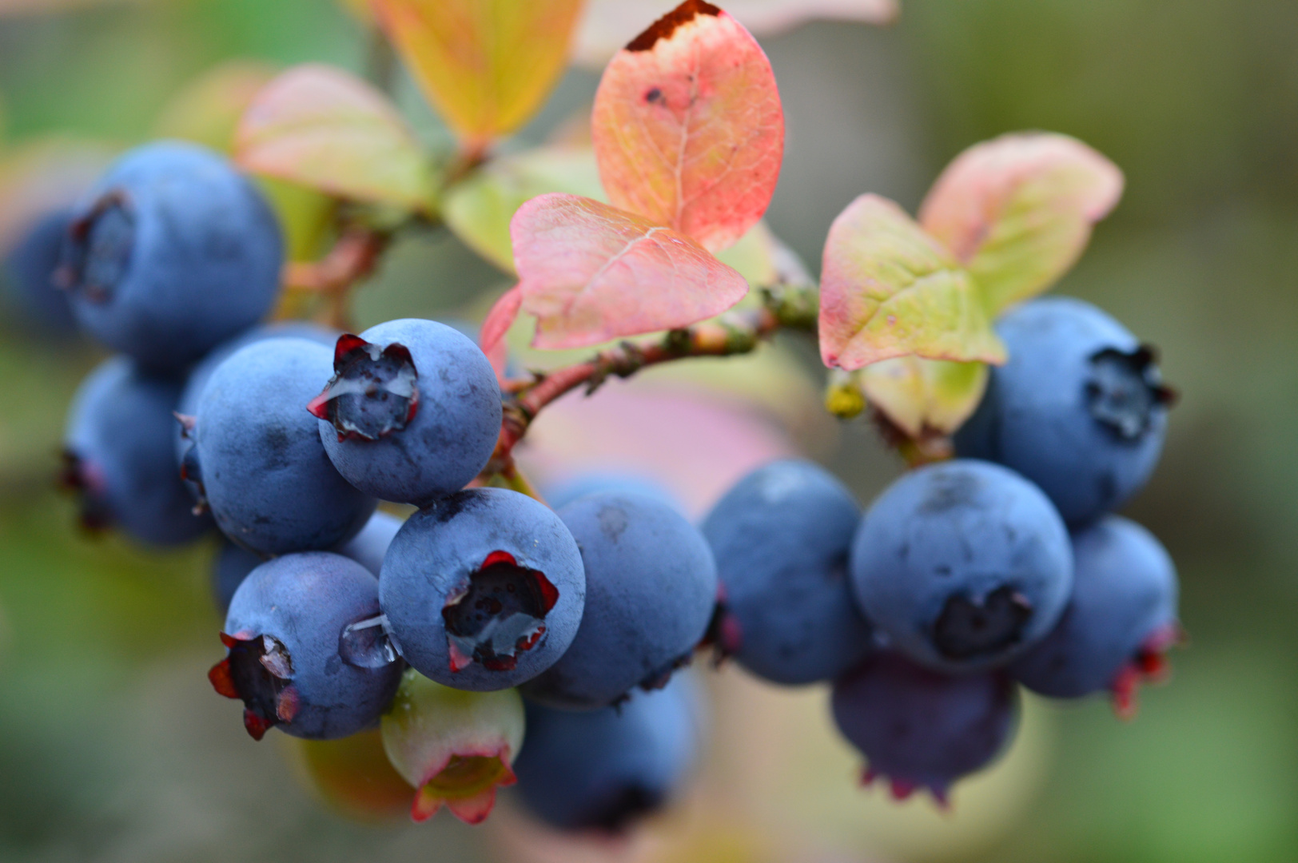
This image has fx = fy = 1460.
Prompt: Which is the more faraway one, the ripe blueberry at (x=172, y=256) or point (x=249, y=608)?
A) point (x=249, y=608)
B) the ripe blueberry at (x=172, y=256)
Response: B)

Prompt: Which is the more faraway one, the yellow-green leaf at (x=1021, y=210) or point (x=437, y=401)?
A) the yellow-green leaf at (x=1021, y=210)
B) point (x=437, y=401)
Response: A)

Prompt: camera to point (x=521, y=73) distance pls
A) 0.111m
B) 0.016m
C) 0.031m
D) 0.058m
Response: A)

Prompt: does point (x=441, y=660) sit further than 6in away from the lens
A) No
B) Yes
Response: A)

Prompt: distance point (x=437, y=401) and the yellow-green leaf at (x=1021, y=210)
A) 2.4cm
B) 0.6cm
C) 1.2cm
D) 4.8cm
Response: D)

